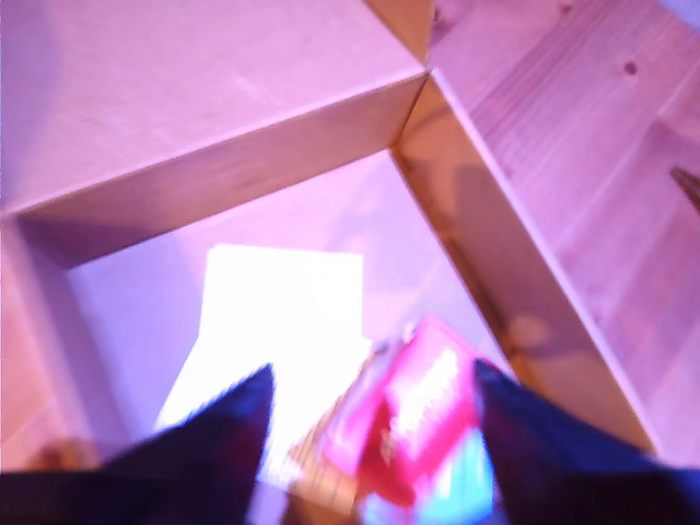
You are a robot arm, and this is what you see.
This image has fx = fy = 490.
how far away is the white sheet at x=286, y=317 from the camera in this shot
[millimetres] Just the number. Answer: 289
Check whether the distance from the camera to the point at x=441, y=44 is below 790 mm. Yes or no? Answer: yes
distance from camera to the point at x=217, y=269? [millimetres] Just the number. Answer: 294
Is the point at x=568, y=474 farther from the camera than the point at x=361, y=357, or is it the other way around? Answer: point at x=361, y=357
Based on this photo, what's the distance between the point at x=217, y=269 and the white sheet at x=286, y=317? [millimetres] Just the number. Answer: 51
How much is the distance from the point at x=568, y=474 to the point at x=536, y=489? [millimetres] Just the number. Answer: 14
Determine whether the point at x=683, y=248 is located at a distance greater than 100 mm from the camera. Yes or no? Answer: yes
